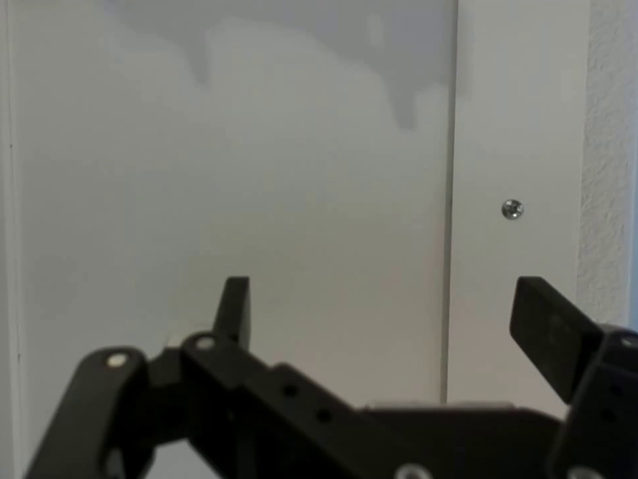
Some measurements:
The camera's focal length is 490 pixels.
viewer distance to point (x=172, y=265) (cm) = 28.7
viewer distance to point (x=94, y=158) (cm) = 29.5
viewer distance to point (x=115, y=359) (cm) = 10.3
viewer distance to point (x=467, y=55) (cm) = 24.2
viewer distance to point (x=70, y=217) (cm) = 30.1
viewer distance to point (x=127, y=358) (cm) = 10.5
